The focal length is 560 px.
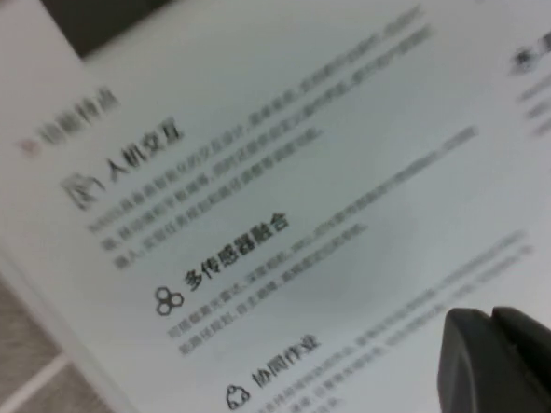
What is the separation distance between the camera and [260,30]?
5.12 inches

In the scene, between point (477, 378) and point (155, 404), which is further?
point (155, 404)

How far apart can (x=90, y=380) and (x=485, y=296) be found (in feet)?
0.340

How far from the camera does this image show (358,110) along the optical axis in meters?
0.137

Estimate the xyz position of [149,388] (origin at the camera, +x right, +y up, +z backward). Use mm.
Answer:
(-31, -45, -140)

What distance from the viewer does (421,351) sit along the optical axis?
0.151 metres

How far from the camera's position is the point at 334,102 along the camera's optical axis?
136 millimetres

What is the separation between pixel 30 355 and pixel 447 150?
0.113 metres

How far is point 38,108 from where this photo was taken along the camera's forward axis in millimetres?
125

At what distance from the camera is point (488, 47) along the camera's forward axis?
0.140 meters

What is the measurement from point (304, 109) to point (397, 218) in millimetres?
37

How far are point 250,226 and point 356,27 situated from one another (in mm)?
53

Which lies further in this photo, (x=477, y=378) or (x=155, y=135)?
(x=155, y=135)

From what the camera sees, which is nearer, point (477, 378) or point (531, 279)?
point (477, 378)

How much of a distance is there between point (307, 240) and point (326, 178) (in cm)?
1.6

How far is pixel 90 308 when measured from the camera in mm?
135

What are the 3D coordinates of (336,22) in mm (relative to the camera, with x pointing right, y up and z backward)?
(14, 43, -132)

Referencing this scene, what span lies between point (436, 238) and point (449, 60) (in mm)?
45

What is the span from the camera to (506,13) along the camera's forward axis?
14.0cm

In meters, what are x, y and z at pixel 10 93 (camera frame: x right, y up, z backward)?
(-0.058, 0.025, -0.124)

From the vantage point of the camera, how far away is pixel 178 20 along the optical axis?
0.419 feet
